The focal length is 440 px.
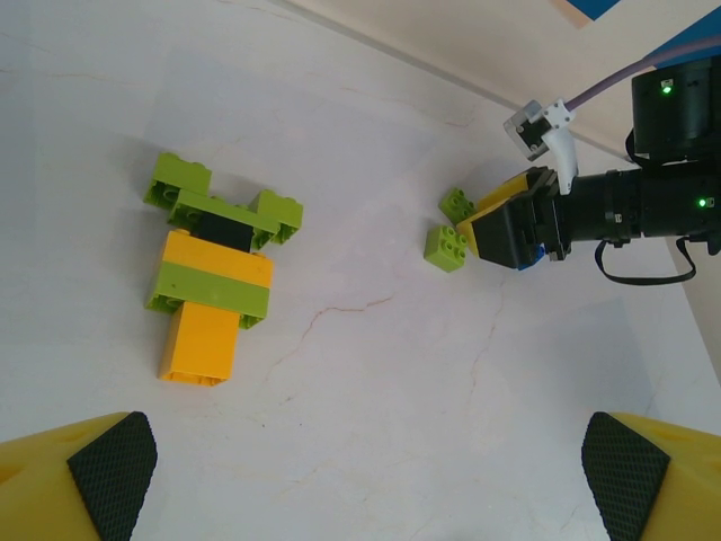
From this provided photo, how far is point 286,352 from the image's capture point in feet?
0.964

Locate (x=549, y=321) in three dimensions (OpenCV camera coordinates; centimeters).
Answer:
(20.3, 5.6, 47.6)

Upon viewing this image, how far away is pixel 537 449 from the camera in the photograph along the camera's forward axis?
39.9 cm

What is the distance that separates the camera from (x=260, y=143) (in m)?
0.339

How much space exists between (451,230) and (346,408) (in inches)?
7.35

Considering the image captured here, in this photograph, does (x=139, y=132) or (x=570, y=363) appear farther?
(x=570, y=363)

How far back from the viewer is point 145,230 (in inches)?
10.60

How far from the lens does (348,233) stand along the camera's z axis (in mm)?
358

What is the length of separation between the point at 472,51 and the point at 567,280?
0.988ft

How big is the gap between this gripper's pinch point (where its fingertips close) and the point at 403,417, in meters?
0.249

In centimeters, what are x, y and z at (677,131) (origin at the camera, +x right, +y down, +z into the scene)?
(22.2, -9.7, 30.7)

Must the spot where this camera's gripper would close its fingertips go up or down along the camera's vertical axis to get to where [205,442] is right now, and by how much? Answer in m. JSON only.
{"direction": "down", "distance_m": 0.062}

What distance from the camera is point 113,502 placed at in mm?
81

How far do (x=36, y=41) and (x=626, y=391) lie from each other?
63.9cm

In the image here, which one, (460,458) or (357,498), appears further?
(460,458)

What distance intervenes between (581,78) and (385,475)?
0.591m

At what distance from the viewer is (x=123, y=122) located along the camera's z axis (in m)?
0.284

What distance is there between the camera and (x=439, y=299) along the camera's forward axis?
39.3 centimetres

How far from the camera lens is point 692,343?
2.200 ft

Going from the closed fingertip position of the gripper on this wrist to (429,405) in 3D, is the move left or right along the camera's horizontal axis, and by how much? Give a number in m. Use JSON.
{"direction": "right", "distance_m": 0.052}

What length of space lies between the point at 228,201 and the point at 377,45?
11.50 inches

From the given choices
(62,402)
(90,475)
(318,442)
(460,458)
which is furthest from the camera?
(460,458)

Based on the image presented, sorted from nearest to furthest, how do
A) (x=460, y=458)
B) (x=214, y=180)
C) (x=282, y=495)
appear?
(x=282, y=495), (x=214, y=180), (x=460, y=458)

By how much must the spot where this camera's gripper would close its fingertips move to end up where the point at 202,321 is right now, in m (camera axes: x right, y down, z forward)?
(-0.087, -0.007, 0.144)

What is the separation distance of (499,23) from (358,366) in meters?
0.431

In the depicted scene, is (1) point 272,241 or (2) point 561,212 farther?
(2) point 561,212

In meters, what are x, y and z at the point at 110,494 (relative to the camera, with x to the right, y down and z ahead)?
(-0.046, 0.041, 0.080)
